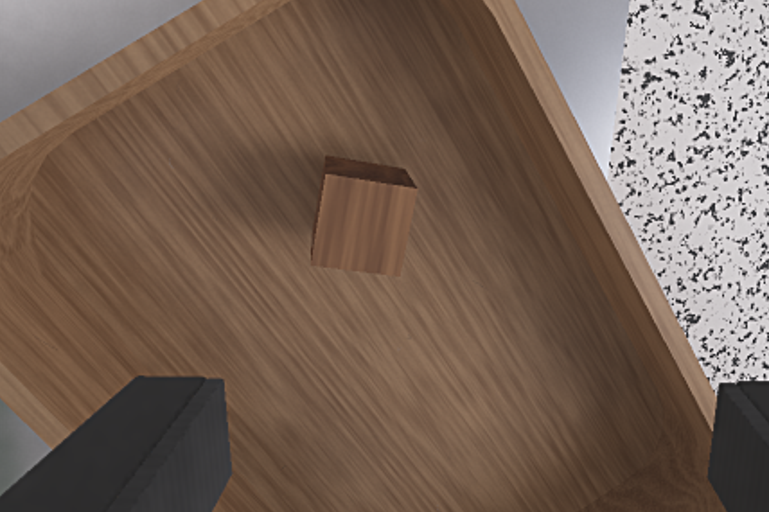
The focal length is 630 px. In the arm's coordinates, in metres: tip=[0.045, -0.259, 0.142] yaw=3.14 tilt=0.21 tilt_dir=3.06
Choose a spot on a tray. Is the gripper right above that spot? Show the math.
Tray: at (345, 374)
Spot straight below the gripper: (397, 236)
Offset right in the image ≈ -0.014 m
Offset up in the image ≈ -0.052 m
Image right, in the arm's axes = (cos(yaw), sin(yaw)) = (cos(3.14), sin(3.14)) = (-1.000, 0.002)
Image up, in the arm's axes = (-sin(yaw), cos(yaw)) = (-0.002, -1.000)
Move = offset right × image right + offset up × image up = -0.014 × (-1.000, 0.002) + (-0.052) × (-0.002, -1.000) = (0.014, 0.052) m
New position = tip + move = (0.045, -0.259) + (0.014, 0.052) = (0.059, -0.207) m
Distance to move = √(0.014² + 0.052²) = 0.054 m
Lined up (within 0.02 m)? 0.054 ≥ 0.02, so no
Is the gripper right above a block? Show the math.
Block: at (362, 216)
Spot straight below the gripper: (397, 236)
Offset right in the image ≈ -0.009 m
Offset up in the image ≈ 0.005 m
Image right, in the arm's axes = (cos(yaw), sin(yaw)) = (cos(3.14), sin(3.14)) = (-1.000, 0.002)
Image up, in the arm's axes = (-sin(yaw), cos(yaw)) = (-0.002, -1.000)
Move = offset right × image right + offset up × image up = -0.009 × (-1.000, 0.002) + 0.005 × (-0.002, -1.000) = (0.009, -0.005) m
New position = tip + move = (0.045, -0.259) + (0.009, -0.005) = (0.054, -0.264) m
Distance to move = √(0.009² + (-0.005)²) = 0.010 m
Lined up (within 0.02 m)? 0.010 < 0.02, so yes
